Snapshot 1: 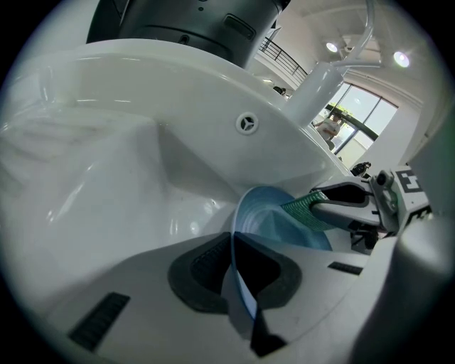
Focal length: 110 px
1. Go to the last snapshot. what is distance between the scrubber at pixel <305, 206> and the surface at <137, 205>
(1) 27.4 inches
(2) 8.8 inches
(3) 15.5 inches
(2)
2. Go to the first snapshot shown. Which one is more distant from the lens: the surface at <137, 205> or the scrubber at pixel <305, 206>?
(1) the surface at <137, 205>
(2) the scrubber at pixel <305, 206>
(2)
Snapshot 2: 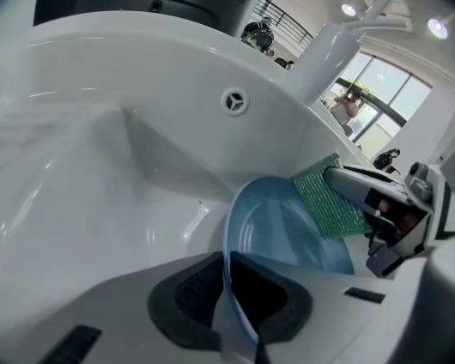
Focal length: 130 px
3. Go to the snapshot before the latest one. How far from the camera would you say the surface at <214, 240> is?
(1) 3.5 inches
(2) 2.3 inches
(1)
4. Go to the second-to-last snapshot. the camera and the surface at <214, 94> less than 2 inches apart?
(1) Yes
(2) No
(2)
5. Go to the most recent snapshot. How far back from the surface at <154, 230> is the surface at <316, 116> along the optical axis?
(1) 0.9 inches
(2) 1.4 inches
(1)
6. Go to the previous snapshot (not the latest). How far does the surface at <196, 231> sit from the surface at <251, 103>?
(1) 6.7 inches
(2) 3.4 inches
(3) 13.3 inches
(1)
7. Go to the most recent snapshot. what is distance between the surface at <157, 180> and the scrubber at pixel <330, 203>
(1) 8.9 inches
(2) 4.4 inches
(1)
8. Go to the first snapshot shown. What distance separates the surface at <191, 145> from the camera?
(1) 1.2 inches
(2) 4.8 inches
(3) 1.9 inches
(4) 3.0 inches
(2)
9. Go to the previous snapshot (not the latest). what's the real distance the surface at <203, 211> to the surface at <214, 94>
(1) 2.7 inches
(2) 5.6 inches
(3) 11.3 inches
(2)
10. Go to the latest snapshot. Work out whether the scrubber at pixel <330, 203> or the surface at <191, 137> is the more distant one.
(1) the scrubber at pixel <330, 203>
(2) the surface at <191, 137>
(1)
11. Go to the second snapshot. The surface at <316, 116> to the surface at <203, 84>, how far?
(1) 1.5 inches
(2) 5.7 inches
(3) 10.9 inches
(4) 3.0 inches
(2)
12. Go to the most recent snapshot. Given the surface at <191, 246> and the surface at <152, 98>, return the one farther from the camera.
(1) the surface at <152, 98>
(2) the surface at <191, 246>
(2)
